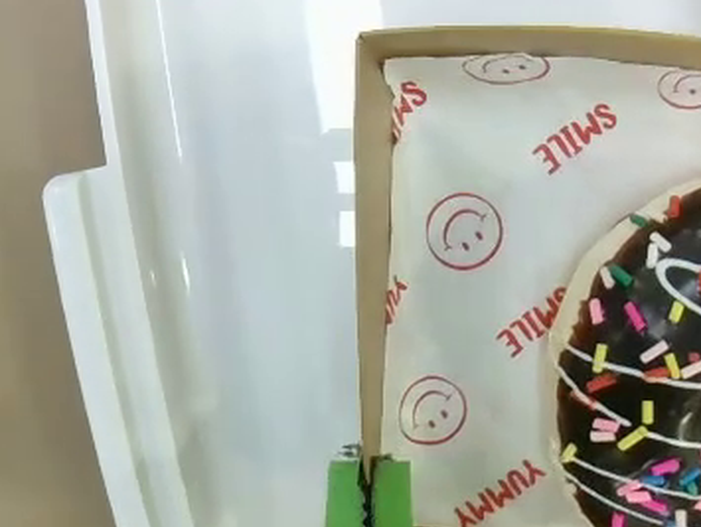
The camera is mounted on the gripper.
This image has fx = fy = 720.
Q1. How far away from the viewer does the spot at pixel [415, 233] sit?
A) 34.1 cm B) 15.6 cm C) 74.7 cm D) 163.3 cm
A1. B

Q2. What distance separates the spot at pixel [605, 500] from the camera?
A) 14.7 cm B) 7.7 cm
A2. A

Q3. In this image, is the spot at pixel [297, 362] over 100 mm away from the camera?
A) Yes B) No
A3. A

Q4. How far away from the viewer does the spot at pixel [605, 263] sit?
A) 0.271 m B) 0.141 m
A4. B

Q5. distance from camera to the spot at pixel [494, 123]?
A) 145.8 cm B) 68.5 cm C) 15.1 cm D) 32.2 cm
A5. C

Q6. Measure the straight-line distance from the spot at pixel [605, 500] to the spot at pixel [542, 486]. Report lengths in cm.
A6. 1.7 cm

